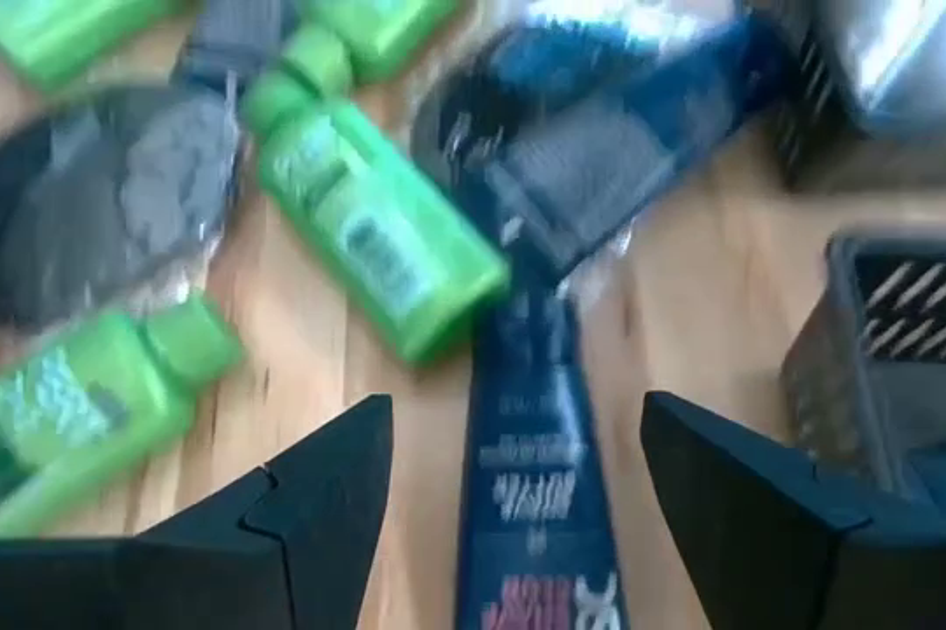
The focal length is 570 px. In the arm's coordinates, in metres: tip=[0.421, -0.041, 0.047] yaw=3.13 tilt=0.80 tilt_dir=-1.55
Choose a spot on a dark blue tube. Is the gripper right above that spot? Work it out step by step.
Dark blue tube: pixel (526, 490)
Spot straight below the gripper: (522, 444)
Gap right in the picture: about 0.000 m
Gap up in the picture: about -0.010 m
Picture right, in the arm's axes = (cos(yaw), sin(yaw)) = (cos(3.13), sin(3.13)) = (-1.000, 0.012)
Picture up, in the arm's axes = (-sin(yaw), cos(yaw)) = (-0.012, -1.000)
Move = gap right * picture right + gap up * picture up = 0.000 * (-1.000, 0.012) + (-0.010) * (-0.012, -1.000) = (0.000, 0.010) m
New position = tip + move = (0.421, -0.041) + (0.000, 0.010) = (0.421, -0.031) m
Distance to move = sqrt(0.000^2 + 0.010^2) = 0.010 m
Lined up (within 0.02 m)? 0.010 < 0.02, so yes
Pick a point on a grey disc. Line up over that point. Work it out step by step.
Grey disc: pixel (77, 200)
Spot straight below the gripper: (522, 444)
Gap right in the picture: about -0.135 m
Gap up in the picture: about 0.076 m
Picture right, in the arm's axes = (cos(yaw), sin(yaw)) = (cos(3.13), sin(3.13)) = (-1.000, 0.012)
Picture up, in the arm's axes = (-sin(yaw), cos(yaw)) = (-0.012, -1.000)
Move = gap right * picture right + gap up * picture up = -0.135 * (-1.000, 0.012) + 0.076 * (-0.012, -1.000) = (0.134, -0.078) m
New position = tip + move = (0.421, -0.041) + (0.134, -0.078) = (0.555, -0.119) m
Distance to move = sqrt(0.134^2 + (-0.078)^2) = 0.155 m
Lined up to begin with (within 0.02 m)? 0.155 >= 0.02, so no
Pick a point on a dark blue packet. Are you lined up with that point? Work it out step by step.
Dark blue packet: pixel (605, 121)
Spot straight below the gripper: (522, 444)
Gap right in the picture: about 0.026 m
Gap up in the picture: about 0.091 m
Picture right, in the arm's axes = (cos(yaw), sin(yaw)) = (cos(3.13), sin(3.13)) = (-1.000, 0.012)
Picture up, in the arm's axes = (-sin(yaw), cos(yaw)) = (-0.012, -1.000)
Move = gap right * picture right + gap up * picture up = 0.026 * (-1.000, 0.012) + 0.091 * (-0.012, -1.000) = (-0.027, -0.091) m
New position = tip + move = (0.421, -0.041) + (-0.027, -0.091) = (0.394, -0.132) m
Distance to move = sqrt((-0.027)^2 + (-0.091)^2) = 0.095 m
Lined up (within 0.02 m)? 0.095 >= 0.02, so no
